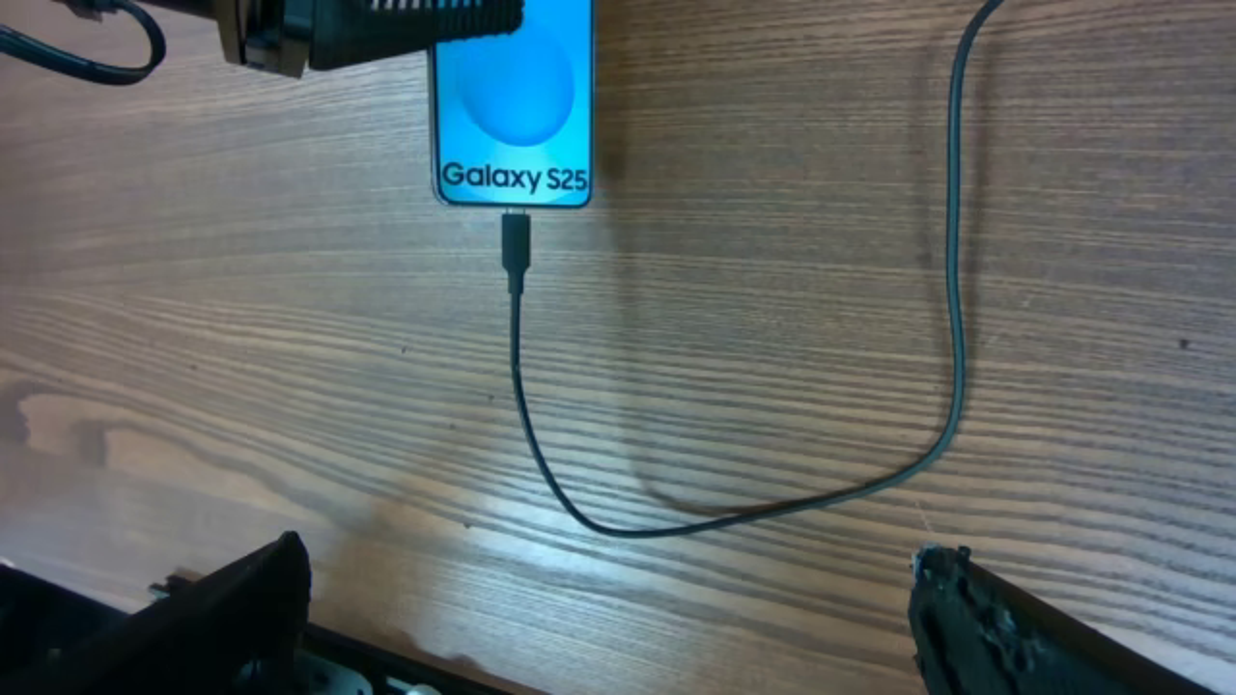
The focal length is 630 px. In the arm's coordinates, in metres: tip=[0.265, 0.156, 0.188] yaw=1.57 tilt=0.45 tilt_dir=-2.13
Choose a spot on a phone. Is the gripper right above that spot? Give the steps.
Phone: at (512, 80)
Going straight down, the gripper lands at: (786, 346)
Gap right in the picture ~ -0.106 m
Gap up in the picture ~ 0.108 m
Picture right, in the arm's axes = (cos(yaw), sin(yaw)) = (cos(1.57), sin(1.57)) = (0.001, 1.000)
Picture up, in the arm's axes = (-sin(yaw), cos(yaw)) = (-1.000, 0.001)
Move = gap right * picture right + gap up * picture up = -0.106 * (0.001, 1.000) + 0.108 * (-1.000, 0.001) = (-0.108, -0.106) m
Target = tip + move = (0.265, 0.156) + (-0.108, -0.106) = (0.157, 0.050) m
Distance to move = sqrt((-0.108)**2 + (-0.106)**2) = 0.151 m
Lined up (within 0.02 m)? 0.151 >= 0.02, so no
